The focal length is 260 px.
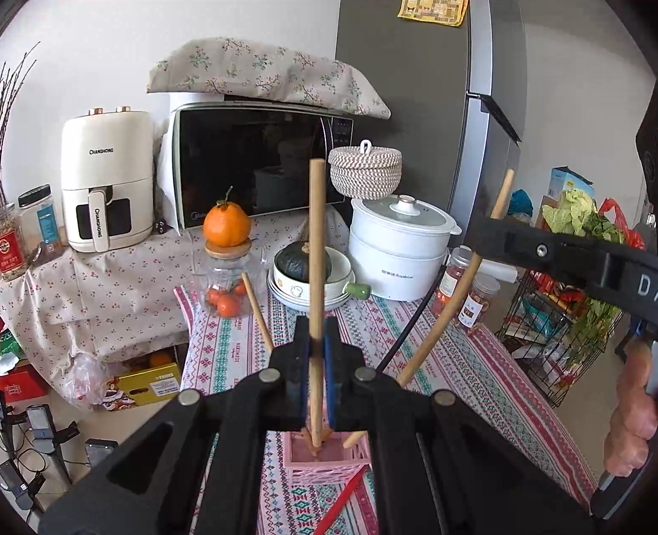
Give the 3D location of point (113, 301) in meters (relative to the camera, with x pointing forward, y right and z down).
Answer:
(0.409, -0.459, 0.078)

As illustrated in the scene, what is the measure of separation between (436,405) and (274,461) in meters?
0.270

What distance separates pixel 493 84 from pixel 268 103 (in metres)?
0.583

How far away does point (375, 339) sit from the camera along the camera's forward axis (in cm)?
44.2

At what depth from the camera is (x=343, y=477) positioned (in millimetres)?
203

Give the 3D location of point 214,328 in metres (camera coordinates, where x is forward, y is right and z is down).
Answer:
(0.408, -0.196, 0.106)

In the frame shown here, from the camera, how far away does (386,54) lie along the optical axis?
0.622m

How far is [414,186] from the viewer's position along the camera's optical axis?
2.398 ft

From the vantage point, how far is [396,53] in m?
0.594

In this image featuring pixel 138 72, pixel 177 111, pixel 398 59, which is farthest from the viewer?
pixel 398 59

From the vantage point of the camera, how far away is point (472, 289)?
0.439 m

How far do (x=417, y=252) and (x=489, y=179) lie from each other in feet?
1.472

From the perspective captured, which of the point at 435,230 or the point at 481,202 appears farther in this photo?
the point at 481,202

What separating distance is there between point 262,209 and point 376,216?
0.875 ft

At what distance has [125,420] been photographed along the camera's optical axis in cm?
42.6

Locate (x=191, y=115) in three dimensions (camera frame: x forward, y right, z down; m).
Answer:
(0.358, -0.245, -0.273)

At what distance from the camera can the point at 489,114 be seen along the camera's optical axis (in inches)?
19.17

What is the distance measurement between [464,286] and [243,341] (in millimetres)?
361

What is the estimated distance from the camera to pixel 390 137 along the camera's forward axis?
737mm

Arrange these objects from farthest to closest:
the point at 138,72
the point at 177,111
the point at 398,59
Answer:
the point at 398,59 > the point at 138,72 > the point at 177,111

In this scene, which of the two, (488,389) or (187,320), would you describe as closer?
(488,389)

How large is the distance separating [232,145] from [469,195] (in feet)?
1.963

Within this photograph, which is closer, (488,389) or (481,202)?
(488,389)
